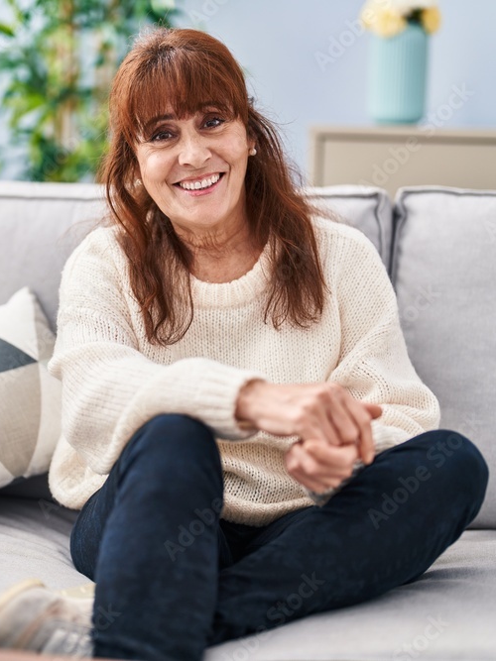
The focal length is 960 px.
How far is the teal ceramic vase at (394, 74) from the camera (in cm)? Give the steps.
Edges: (410, 23), (405, 124)
True size: about 31.5 cm
Size in pixels = sqrt((410 - 405)^2 + (124 - 23)^2) = 101 px
Distance from the camera = focal length * true size / size in pixels = 960 * 31.5 / 101 = 299.4 cm
